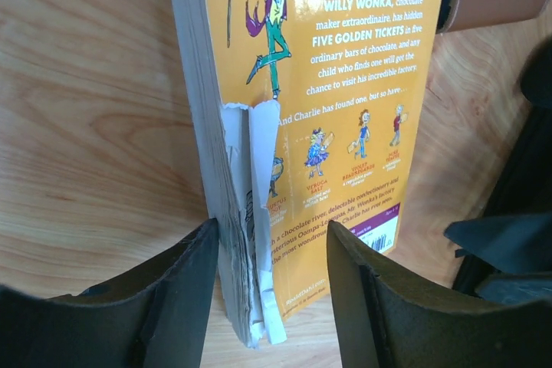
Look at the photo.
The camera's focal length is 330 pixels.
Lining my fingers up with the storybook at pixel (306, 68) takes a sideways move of 13 mm to the right.
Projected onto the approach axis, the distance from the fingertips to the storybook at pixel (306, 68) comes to 35 mm.
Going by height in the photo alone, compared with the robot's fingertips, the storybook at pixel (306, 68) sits higher.
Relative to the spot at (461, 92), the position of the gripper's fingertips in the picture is lower.
